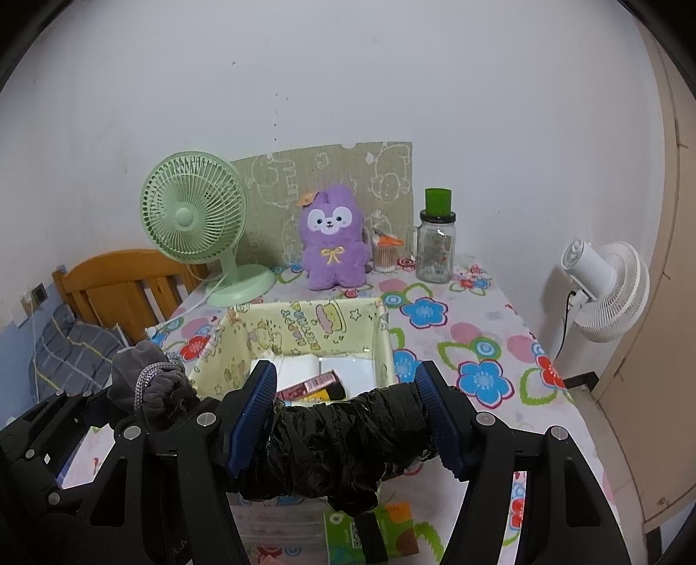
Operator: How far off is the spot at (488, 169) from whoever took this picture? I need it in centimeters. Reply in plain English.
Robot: Seen from the camera, the spot at (488, 169) lies at a depth of 54.6 cm.
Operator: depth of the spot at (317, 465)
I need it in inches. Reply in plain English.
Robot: In this image, the depth of the spot at (317, 465) is roughly 3.2 in.
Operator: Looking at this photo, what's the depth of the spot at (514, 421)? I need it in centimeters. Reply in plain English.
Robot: The spot at (514, 421) appears at a camera distance of 23.9 cm.
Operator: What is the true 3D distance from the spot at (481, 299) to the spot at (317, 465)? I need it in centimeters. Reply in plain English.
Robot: Straight-line distance, the spot at (481, 299) to the spot at (317, 465): 47.0 cm.
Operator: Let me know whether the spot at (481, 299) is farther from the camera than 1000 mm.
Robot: no
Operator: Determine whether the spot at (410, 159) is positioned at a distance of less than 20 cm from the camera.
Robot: no
